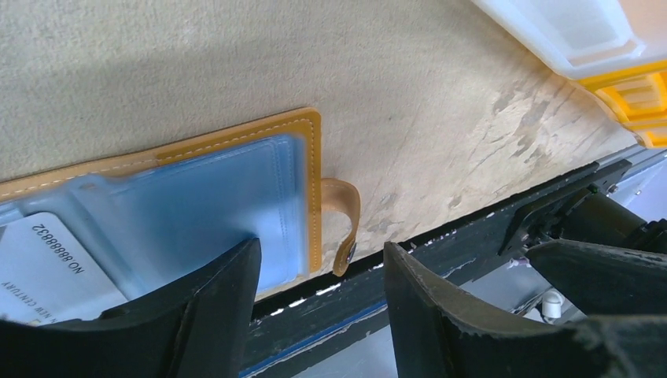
Q: Pixel (x=97, y=309) to pixel (x=380, y=341), how far? Answer in m. No need to be exact.
A: 0.28 meters.
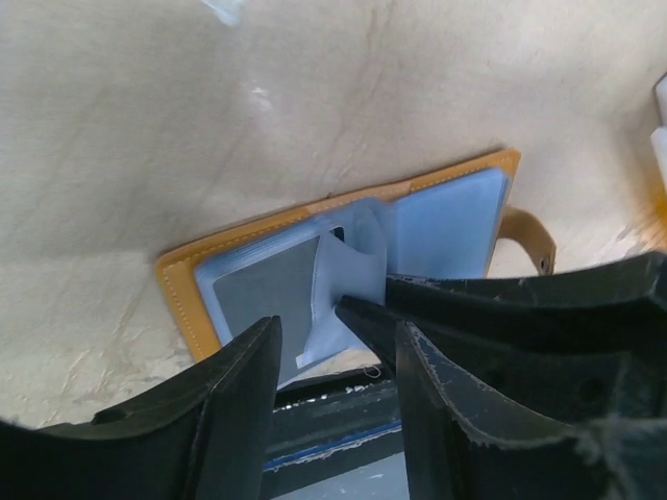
Q: Pixel (x=317, y=445) to pixel (x=322, y=193), how far? Answer in m. No need to be exact.
A: 0.20 meters.
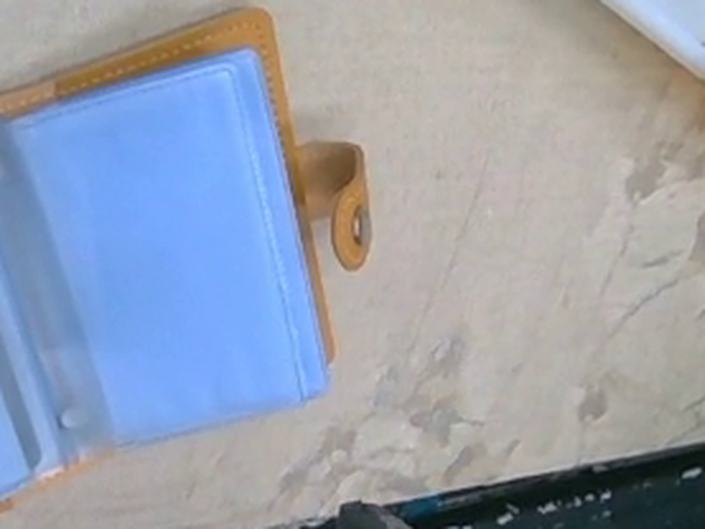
Q: Pixel (x=647, y=268) to pixel (x=67, y=41), how far? Answer in m. No need to be exact.
A: 0.22 meters.
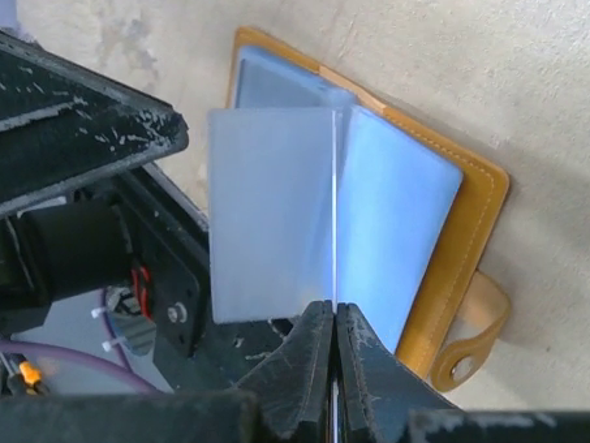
Q: Pixel (x=405, y=25) to pixel (x=516, y=266), how far? Answer in m. No need to be exact.
A: 0.10 meters.
